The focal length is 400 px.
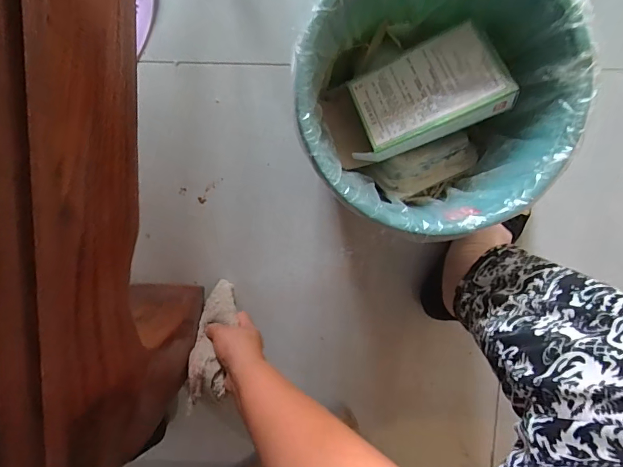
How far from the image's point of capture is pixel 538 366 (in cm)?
28.6

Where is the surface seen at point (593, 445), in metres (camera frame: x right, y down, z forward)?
(0.150, 0.113, 0.214)

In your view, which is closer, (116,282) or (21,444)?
(21,444)

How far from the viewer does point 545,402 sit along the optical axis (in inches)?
10.56

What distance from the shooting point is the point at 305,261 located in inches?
23.59

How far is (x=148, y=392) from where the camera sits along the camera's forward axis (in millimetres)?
370

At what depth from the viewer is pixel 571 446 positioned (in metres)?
0.23

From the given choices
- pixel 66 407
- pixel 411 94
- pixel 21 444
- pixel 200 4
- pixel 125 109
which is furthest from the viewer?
pixel 200 4

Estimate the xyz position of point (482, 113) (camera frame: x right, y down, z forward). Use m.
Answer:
(0.163, -0.114, 0.385)

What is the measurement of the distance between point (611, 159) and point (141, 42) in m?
0.72

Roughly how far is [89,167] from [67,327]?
0.11 meters

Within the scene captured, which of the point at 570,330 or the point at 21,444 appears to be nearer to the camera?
the point at 21,444

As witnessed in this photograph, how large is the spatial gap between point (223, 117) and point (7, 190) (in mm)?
367

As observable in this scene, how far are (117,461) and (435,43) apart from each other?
0.47 metres

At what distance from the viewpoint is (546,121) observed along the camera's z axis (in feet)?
1.15

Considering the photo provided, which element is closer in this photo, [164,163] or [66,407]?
[66,407]

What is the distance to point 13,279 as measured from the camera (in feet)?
0.78

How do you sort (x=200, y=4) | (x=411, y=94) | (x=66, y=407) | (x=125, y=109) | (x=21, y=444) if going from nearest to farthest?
(x=21, y=444), (x=66, y=407), (x=125, y=109), (x=411, y=94), (x=200, y=4)

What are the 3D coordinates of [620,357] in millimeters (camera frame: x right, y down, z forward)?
(178, 72, 233)

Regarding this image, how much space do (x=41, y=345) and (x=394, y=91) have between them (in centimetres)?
35.7

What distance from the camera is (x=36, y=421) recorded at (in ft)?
0.84

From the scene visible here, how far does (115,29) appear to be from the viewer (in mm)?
290

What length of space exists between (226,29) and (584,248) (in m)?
0.65
